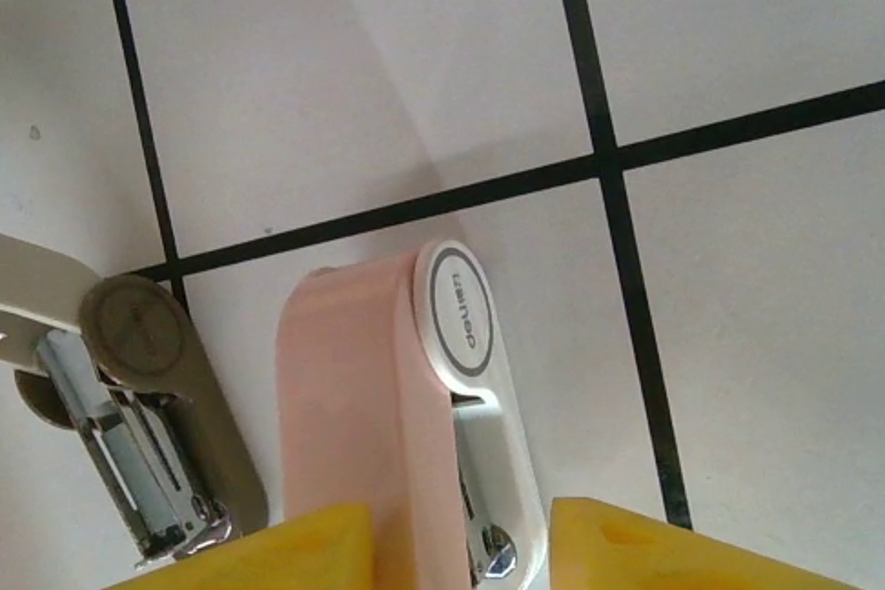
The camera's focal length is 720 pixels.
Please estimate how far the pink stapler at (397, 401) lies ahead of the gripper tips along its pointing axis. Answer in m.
0.013 metres.
